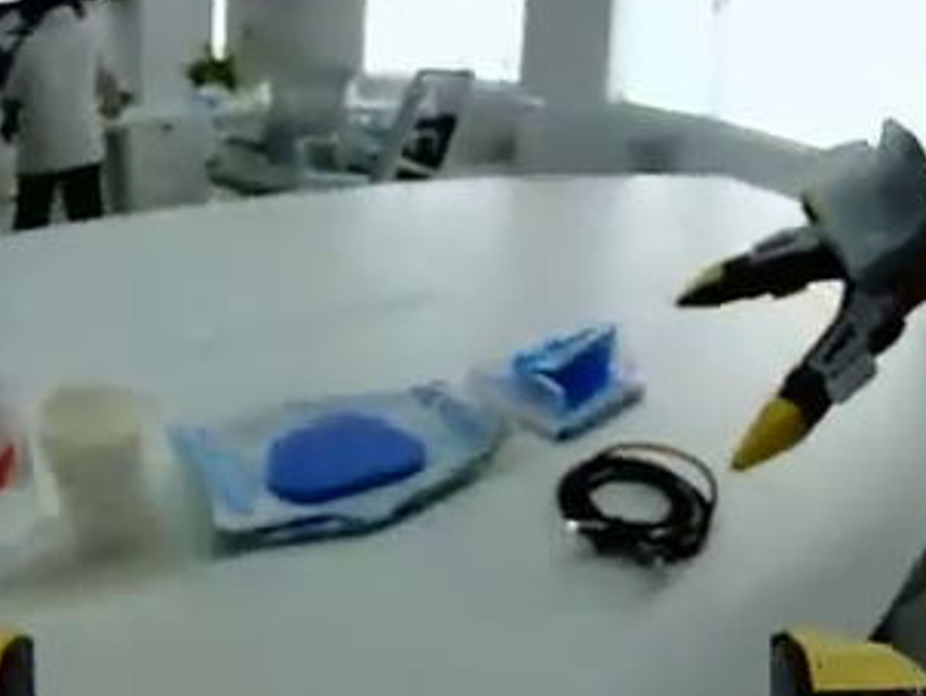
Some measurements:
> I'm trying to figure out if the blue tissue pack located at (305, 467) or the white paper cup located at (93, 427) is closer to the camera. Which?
Looking at the blue tissue pack located at (305, 467) and the white paper cup located at (93, 427), the camera sits closer to the white paper cup.
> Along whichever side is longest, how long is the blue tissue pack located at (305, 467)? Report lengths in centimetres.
The longest side of the blue tissue pack located at (305, 467) is approximately 20.1cm.
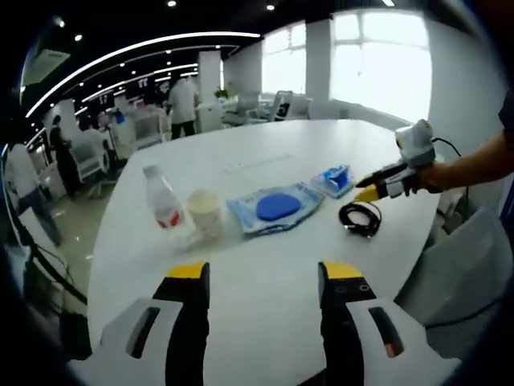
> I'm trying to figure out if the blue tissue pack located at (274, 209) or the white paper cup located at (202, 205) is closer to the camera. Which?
Looking at the blue tissue pack located at (274, 209) and the white paper cup located at (202, 205), the camera sits closer to the white paper cup.
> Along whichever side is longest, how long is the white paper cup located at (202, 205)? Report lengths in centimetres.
The longest side of the white paper cup located at (202, 205) is approximately 9.0cm.
